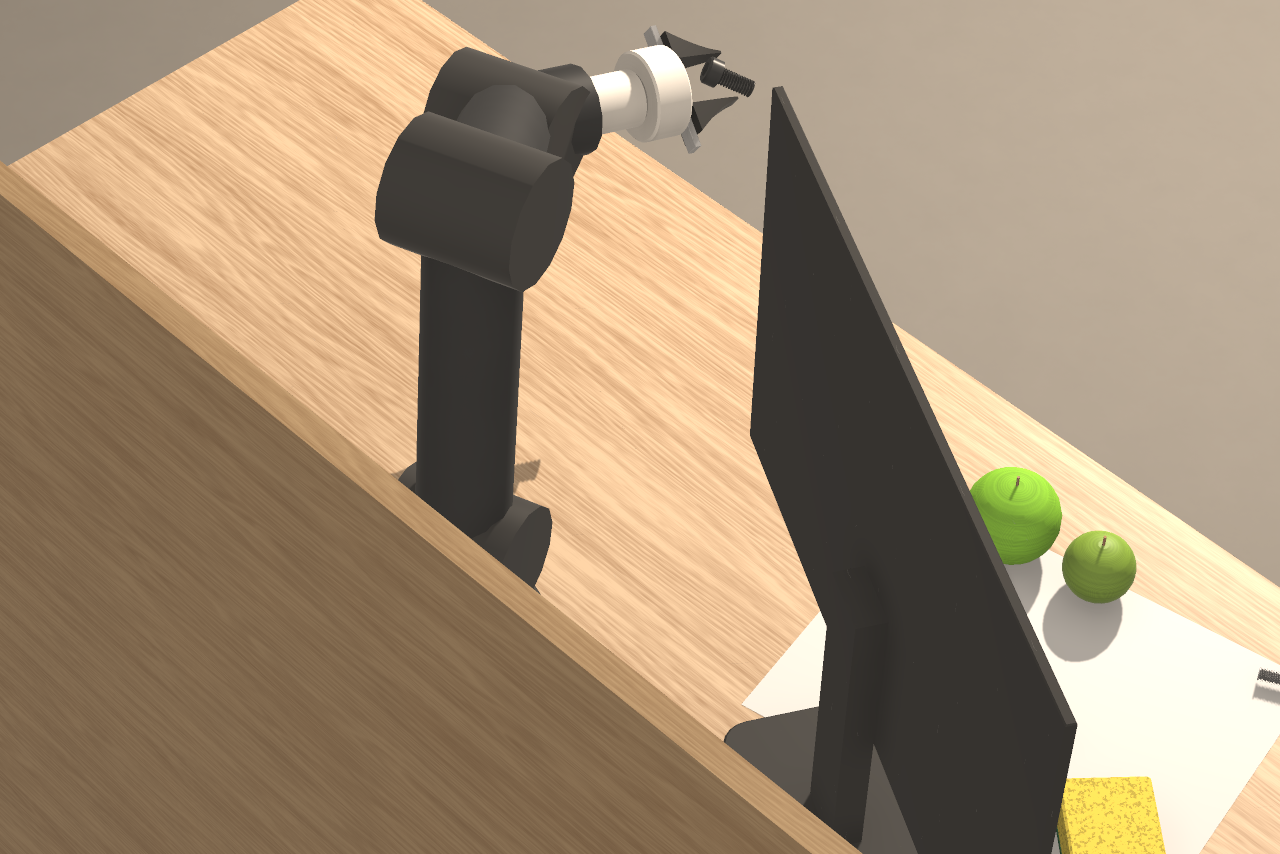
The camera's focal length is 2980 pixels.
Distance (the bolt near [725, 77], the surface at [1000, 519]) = 0.45 m
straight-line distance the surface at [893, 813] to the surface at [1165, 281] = 1.56 m
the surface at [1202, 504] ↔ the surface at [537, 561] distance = 1.33 m
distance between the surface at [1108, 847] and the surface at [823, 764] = 0.23 m
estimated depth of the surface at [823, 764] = 2.30 m
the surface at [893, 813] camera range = 2.35 m
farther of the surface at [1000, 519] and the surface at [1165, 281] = the surface at [1165, 281]
